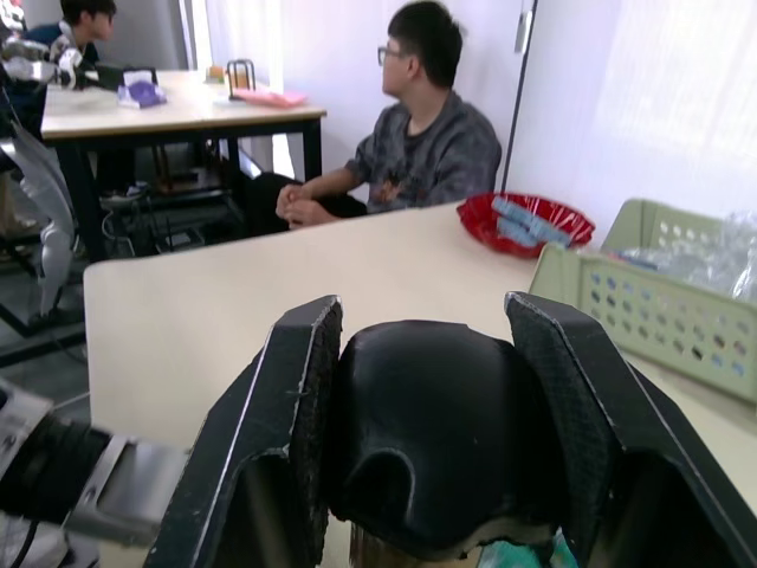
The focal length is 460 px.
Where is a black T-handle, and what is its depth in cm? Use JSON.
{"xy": [431, 426], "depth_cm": 6.8}
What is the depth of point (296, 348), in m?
0.07
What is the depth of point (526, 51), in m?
0.93
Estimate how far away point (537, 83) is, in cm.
91.8
